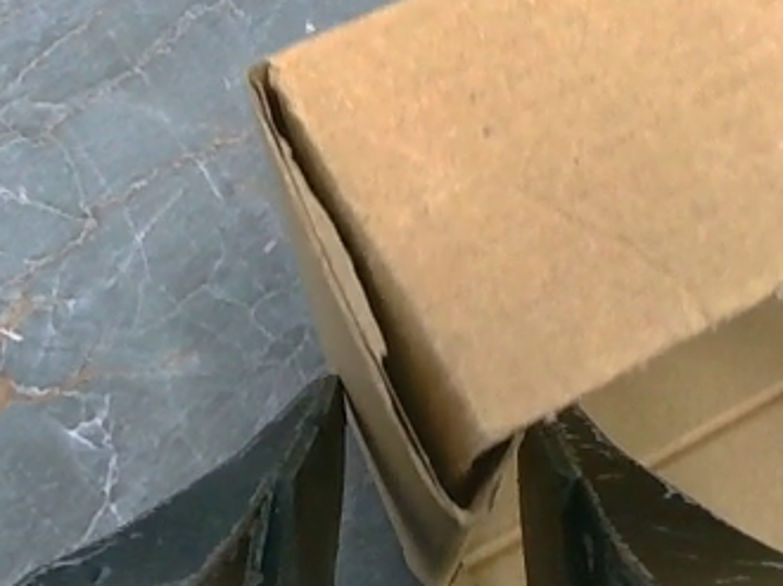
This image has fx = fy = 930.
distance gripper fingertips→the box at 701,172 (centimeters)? I estimate 6.8 centimetres.
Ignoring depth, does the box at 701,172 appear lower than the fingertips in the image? No.
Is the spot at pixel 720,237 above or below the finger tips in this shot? The spot at pixel 720,237 appears above the finger tips in the shot.
